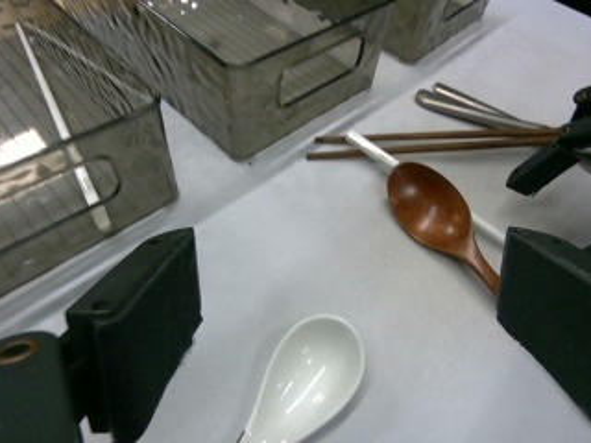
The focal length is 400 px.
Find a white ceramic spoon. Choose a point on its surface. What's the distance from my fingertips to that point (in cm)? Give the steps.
Where the fingertips would meet: pixel (351, 248), depth ≈ 11.4 cm
White ceramic spoon: pixel (311, 379), depth ≈ 19.1 cm
Forward = object depth − fingertip depth = 19.1 − 11.4 = 7.7 cm
Right of the fingertips ≈ -1.3 cm
Down from the fingertips ≈ 6.8 cm
Straight-line distance = √(forward² + right² + down²) = √(7.7² + (-1.3)² + 6.8²) = 10.4 cm
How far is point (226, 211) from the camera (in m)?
0.257
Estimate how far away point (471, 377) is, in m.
0.211
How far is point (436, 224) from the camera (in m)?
0.250
